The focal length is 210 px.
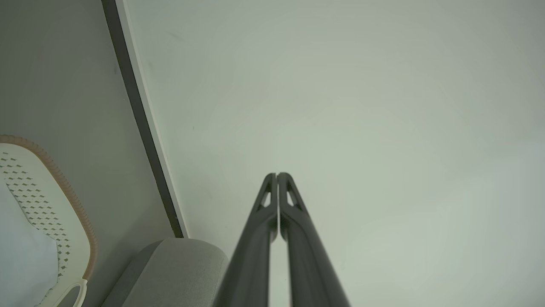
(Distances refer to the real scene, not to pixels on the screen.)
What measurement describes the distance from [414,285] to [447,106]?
984mm

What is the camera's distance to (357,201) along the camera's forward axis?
85.2 cm

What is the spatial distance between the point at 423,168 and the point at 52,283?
3.539 ft

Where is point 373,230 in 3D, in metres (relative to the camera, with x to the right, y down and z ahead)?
(0.451, 0.306, 0.926)

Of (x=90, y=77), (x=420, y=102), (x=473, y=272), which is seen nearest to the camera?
(x=90, y=77)

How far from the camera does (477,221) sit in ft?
2.88

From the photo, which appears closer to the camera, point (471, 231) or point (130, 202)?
point (130, 202)

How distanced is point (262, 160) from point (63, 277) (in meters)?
0.59

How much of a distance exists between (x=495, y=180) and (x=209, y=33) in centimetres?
116.2

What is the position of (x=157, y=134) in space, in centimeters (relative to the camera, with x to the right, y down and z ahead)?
(-41.0, -9.9, 73.0)

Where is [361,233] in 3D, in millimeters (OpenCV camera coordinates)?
(398, 317, 933)

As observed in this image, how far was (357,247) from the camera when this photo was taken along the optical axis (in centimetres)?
97.9

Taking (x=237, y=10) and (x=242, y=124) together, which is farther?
(x=242, y=124)

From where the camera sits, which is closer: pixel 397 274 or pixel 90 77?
pixel 90 77

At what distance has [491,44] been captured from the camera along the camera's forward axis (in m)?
0.57

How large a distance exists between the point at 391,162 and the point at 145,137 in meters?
0.90

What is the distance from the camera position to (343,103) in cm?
66.8

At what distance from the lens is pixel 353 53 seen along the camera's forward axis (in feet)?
1.96

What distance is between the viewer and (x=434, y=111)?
67.1cm

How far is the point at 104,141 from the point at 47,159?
1.042 feet

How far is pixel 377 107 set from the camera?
26.42 inches

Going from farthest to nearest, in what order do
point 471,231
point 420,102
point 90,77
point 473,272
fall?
point 473,272 → point 471,231 → point 420,102 → point 90,77

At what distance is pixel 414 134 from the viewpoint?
0.71m
